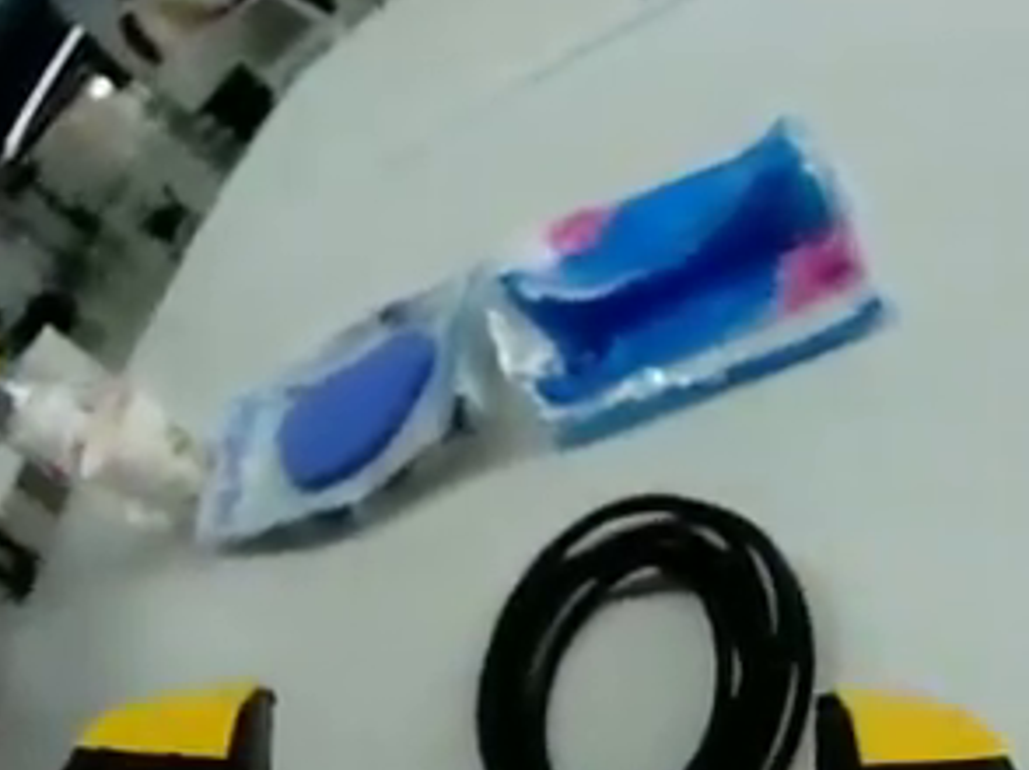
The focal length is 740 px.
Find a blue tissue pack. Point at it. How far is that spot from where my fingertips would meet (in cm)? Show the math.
Where the fingertips would meet: pixel (589, 648), depth ≈ 12.8 cm
Blue tissue pack: pixel (666, 295), depth ≈ 25.7 cm
Forward = object depth - fingertip depth = 25.7 - 12.8 = 12.9 cm
Right of the fingertips ≈ 3.8 cm
Down from the fingertips ≈ -7.3 cm
Total distance = √(forward² + right² + down²) = √(12.9² + 3.8² + (-7.3)²) = 15.3 cm
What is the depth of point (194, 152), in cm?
391.4
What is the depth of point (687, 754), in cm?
16.8
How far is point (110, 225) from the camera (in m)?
4.183
